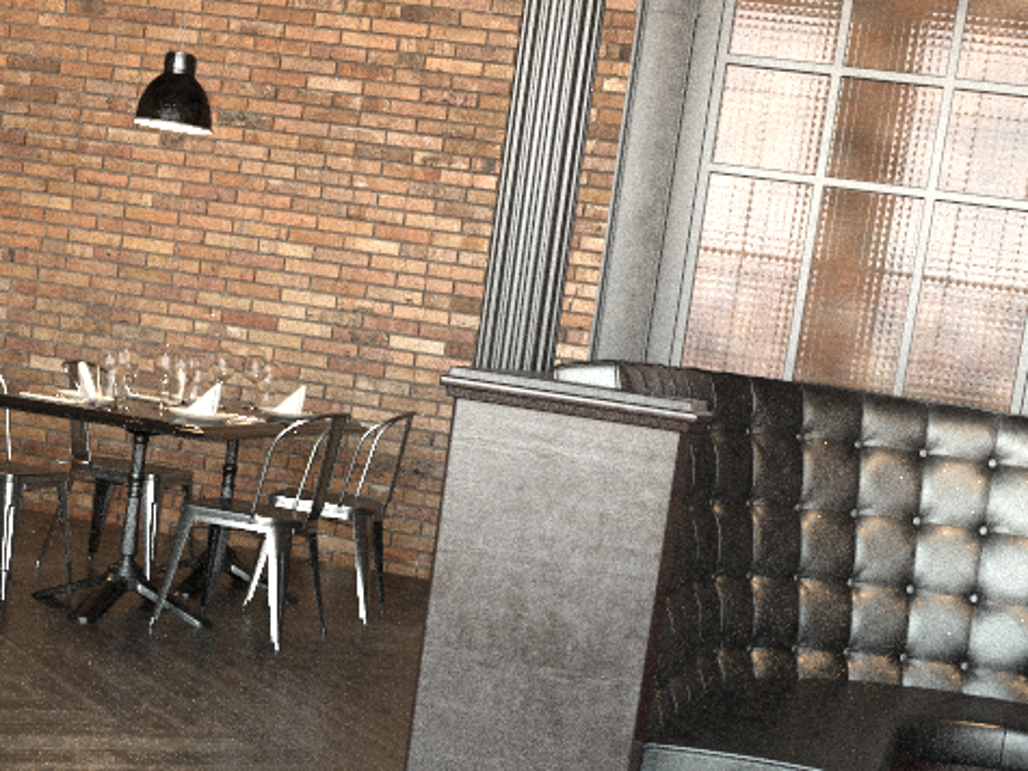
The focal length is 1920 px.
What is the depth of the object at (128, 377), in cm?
690.9
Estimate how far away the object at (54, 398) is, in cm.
691.6
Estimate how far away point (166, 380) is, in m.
7.108
